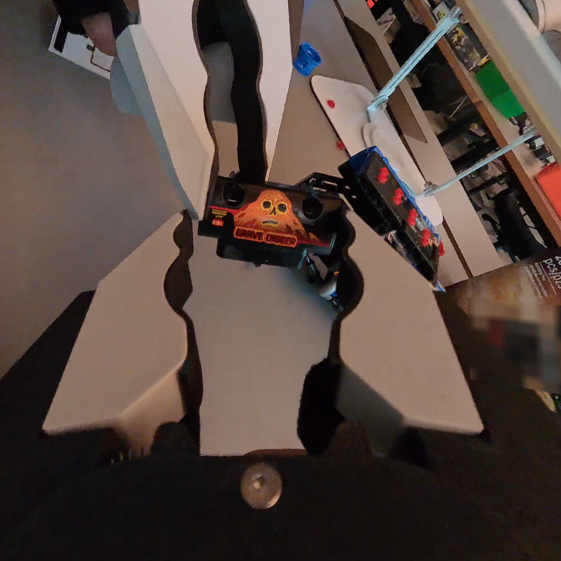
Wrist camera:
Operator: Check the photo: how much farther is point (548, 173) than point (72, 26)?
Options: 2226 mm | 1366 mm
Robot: 1366 mm
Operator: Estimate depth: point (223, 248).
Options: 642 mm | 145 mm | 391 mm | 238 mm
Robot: 145 mm
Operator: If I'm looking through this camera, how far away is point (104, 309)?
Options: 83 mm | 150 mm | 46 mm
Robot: 83 mm
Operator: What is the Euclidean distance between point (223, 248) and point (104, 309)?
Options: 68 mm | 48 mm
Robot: 68 mm
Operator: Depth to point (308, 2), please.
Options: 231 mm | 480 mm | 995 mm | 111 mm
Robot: 480 mm
